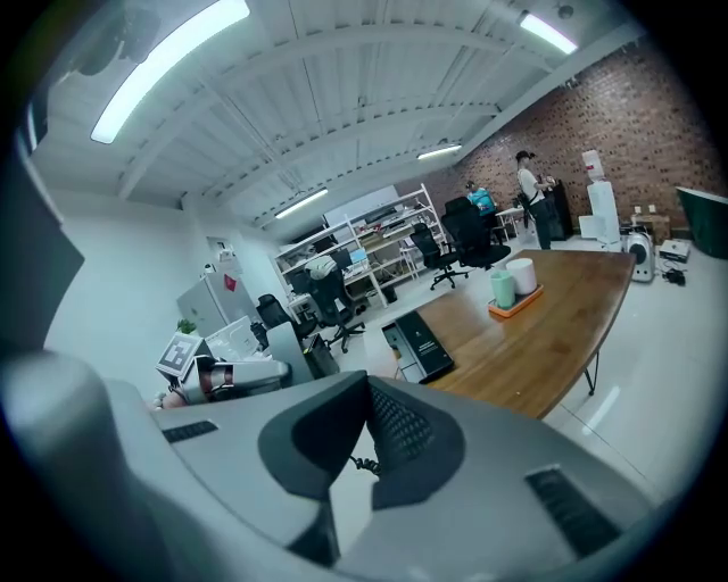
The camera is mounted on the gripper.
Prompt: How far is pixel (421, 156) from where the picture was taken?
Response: 280.9 centimetres.

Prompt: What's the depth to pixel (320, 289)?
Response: 189.7 centimetres.

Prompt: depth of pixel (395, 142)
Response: 270.7 centimetres.

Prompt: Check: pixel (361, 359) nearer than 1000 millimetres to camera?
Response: No.

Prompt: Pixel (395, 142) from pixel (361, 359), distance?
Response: 376.2 centimetres.

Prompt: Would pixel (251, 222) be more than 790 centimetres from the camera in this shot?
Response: No.

